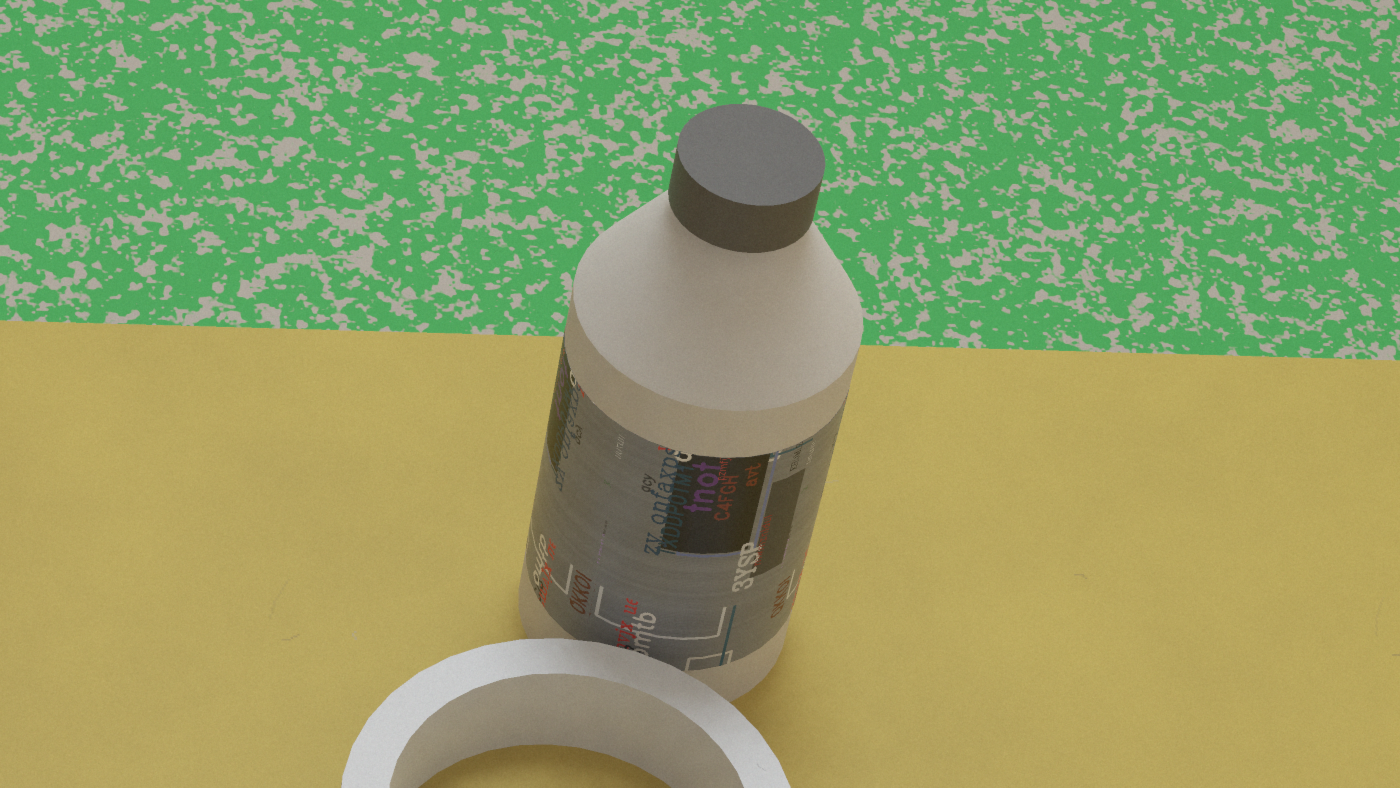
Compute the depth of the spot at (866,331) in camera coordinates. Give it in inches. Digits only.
84.7

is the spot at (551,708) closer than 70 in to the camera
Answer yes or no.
Yes

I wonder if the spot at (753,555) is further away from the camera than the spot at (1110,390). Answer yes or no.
No

